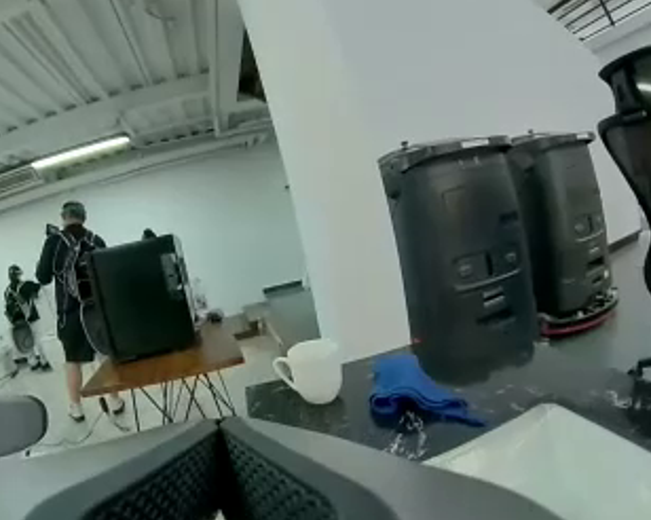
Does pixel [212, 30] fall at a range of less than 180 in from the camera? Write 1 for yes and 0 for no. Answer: 1
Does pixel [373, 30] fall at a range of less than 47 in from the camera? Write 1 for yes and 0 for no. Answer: 0
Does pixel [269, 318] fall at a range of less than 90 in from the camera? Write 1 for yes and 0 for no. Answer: 0
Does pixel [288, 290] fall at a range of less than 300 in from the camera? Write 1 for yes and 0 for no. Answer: 1
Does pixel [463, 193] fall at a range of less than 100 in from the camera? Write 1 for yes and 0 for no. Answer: 1
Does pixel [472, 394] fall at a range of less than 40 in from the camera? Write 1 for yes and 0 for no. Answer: 1
